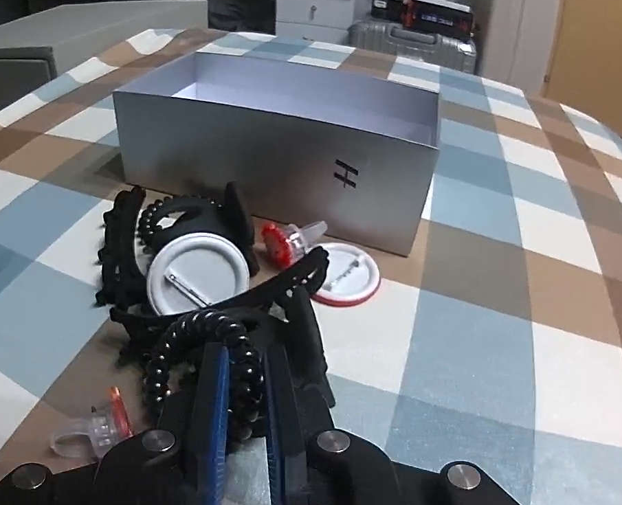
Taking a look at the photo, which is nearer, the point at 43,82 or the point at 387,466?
the point at 387,466

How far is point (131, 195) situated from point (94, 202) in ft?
0.11

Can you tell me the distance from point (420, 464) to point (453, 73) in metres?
0.54

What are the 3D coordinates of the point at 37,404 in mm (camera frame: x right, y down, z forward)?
(-103, 60, 131)

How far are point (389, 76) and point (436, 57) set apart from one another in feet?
3.38

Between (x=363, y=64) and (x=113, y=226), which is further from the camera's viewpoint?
(x=363, y=64)

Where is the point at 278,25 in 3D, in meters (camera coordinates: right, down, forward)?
(-0.114, -0.975, 1.640)

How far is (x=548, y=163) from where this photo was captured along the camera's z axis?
0.35 m

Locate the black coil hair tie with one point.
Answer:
(197, 354)

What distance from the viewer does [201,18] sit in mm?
648

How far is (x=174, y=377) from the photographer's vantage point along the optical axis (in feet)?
0.47

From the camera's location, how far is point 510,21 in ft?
4.33

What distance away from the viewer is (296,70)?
271 millimetres

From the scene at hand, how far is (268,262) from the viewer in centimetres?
20.9

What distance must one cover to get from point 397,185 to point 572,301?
0.412 ft

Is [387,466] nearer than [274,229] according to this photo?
Yes

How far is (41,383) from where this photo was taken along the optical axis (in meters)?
0.14

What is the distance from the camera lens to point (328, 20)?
1.58 m
